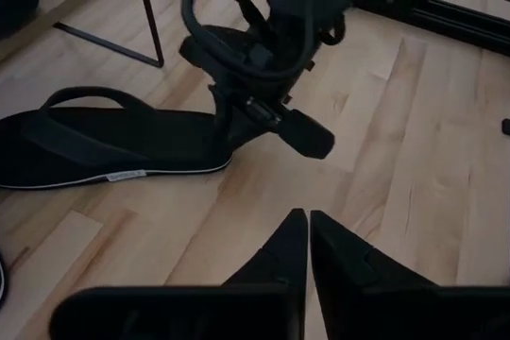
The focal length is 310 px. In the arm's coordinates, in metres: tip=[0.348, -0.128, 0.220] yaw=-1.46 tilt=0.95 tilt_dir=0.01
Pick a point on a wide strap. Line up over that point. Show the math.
Wide strap: pixel (54, 136)
Spot straight below the gripper: (257, 322)
Error right in the picture ≈ -0.240 m
Error up in the picture ≈ 0.181 m
Picture right, in the arm's axes = (cos(yaw), sin(yaw)) = (cos(-1.46), sin(-1.46)) = (0.111, -0.994)
Picture up, in the arm's axes = (-sin(yaw), cos(yaw)) = (0.994, 0.111)
Move = error right × picture right + error up × picture up = -0.240 × (0.111, -0.994) + 0.181 × (0.994, 0.111) = (0.153, 0.259) m
Target = tip + move = (0.348, -0.128) + (0.153, 0.259) = (0.501, 0.131) m
Length of the move = √(0.153² + 0.259²) = 0.301 m
Lined up before moving (within 0.02 m)? 0.301 ≥ 0.02, so no
